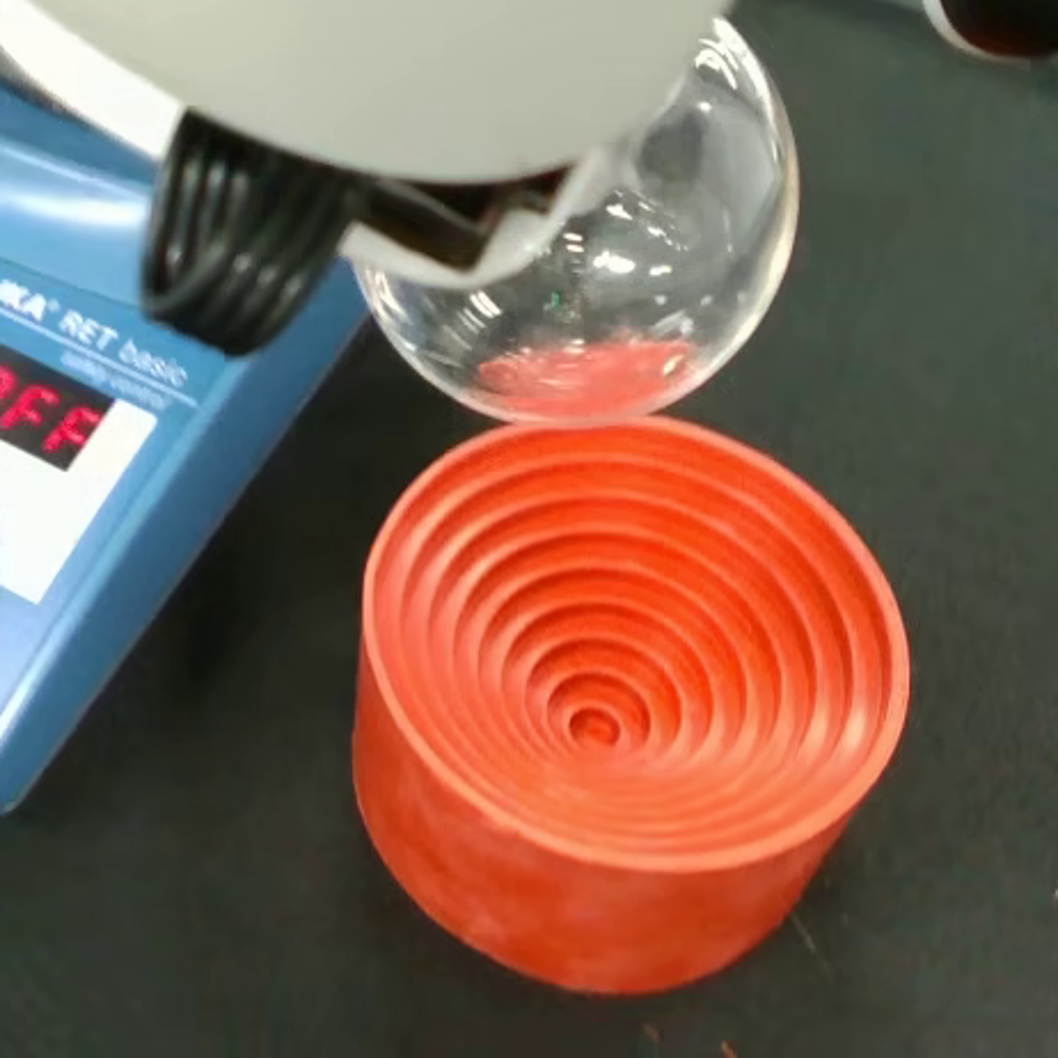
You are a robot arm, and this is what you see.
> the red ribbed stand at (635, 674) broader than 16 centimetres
No.
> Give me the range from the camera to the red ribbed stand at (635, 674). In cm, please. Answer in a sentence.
The depth of the red ribbed stand at (635, 674) is 26.9 centimetres.
